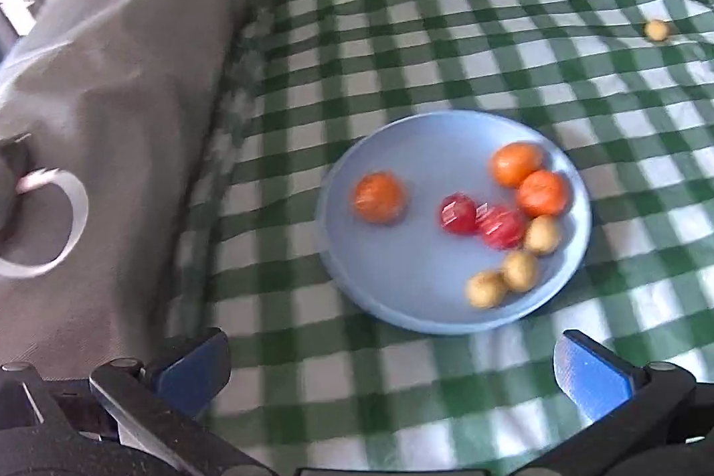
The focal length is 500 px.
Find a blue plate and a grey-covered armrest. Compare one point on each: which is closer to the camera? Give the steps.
Blue plate: pixel (411, 302), depth: about 33.6 cm
Grey-covered armrest: pixel (96, 115), depth: about 30.1 cm
Comparison: 30.1 < 33.6
Answer: grey-covered armrest
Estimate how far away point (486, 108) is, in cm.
45.5
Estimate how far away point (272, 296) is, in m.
0.357
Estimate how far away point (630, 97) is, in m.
0.444
